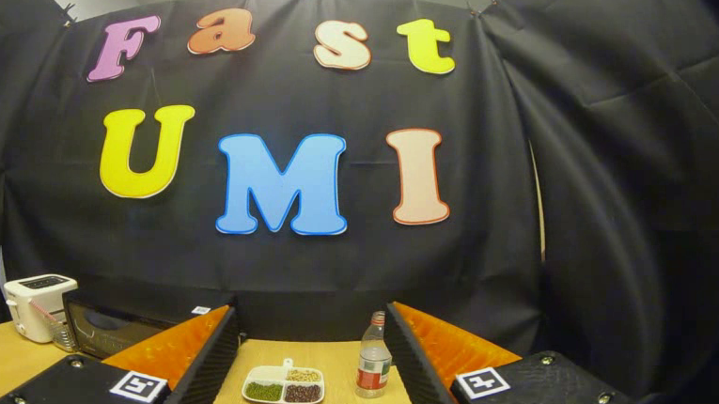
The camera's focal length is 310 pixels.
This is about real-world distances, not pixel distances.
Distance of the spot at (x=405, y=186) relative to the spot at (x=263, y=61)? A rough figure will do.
0.58m
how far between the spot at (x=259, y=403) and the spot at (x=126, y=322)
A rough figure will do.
0.29m
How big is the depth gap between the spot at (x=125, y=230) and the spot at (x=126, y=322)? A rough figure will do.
0.26m
